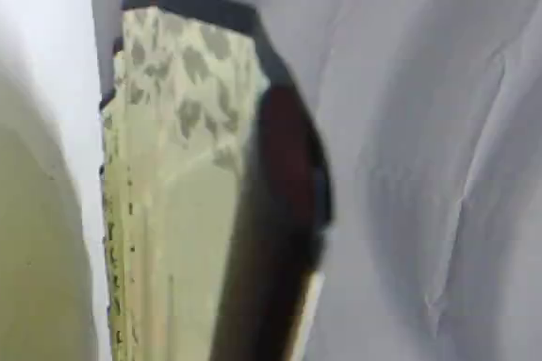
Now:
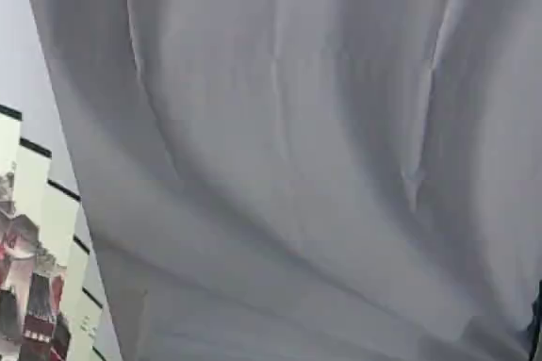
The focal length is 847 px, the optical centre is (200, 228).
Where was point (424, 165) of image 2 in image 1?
[449, 293]
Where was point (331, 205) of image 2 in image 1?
[351, 325]
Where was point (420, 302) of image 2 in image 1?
out of view
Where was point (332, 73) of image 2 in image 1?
[363, 193]
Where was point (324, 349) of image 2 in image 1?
out of view
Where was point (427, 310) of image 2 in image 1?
out of view
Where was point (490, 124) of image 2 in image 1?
[518, 259]
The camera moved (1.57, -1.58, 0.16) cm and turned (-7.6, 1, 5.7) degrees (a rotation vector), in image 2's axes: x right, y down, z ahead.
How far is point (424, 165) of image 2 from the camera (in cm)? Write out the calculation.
Match in image 1: (449, 293)
Lens distortion: small
Without the rotation = (449, 293) rotated by (7.6, -1, -5.7) degrees = (433, 156)
Shift in x = 433 - 424 = 9 px, too small to triangulate
Depth by eye: about 168.4 cm
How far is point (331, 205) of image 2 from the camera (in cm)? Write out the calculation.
Match in image 1: (351, 325)
Lens distortion: small
Without the rotation = (351, 325) rotated by (7.6, -1, -5.7) degrees = (338, 198)
Shift in x = 338 - 331 = 7 px, too small to triangulate
Depth by eye: about 180.3 cm
